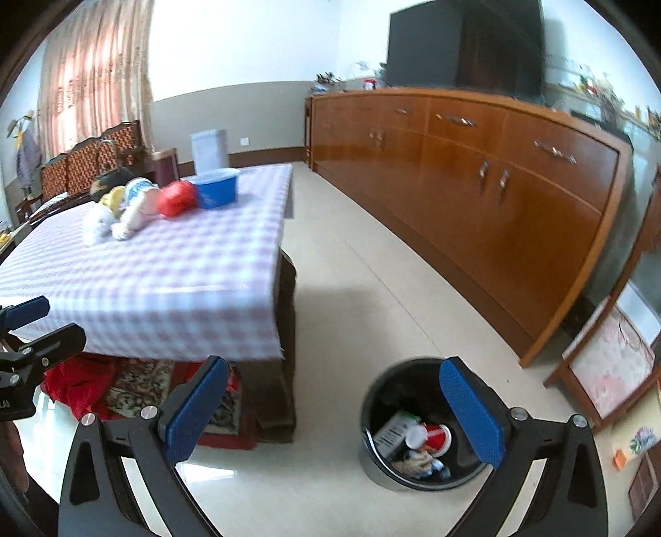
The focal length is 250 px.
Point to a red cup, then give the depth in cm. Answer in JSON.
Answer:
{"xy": [436, 438], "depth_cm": 41.5}

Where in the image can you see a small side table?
(611, 363)

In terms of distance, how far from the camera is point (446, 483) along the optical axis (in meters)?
0.244

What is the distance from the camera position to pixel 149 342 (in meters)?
0.231

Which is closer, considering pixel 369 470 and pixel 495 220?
pixel 369 470

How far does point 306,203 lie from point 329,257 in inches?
26.17

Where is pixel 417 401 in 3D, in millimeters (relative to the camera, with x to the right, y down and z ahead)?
(176, 243, 472)

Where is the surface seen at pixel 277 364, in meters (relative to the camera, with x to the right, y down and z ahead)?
(-0.086, 0.120, 0.368)

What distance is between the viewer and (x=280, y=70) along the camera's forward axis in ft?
6.154

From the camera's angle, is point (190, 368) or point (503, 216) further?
point (503, 216)

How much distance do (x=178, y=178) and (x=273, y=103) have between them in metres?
2.262

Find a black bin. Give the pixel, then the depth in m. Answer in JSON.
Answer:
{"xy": [380, 413], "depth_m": 0.458}

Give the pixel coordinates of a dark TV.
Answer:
(462, 46)

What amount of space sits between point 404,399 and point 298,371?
0.303m

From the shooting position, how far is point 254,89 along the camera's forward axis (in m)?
1.925

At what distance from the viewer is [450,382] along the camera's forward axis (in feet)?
0.310

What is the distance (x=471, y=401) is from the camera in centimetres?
7.5

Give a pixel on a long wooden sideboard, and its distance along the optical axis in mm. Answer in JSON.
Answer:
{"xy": [475, 173], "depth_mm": 703}

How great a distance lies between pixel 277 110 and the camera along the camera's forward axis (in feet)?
7.079

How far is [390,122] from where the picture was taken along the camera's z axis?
1036 millimetres

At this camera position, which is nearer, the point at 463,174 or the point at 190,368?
the point at 190,368

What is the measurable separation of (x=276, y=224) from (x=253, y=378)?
0.781 feet
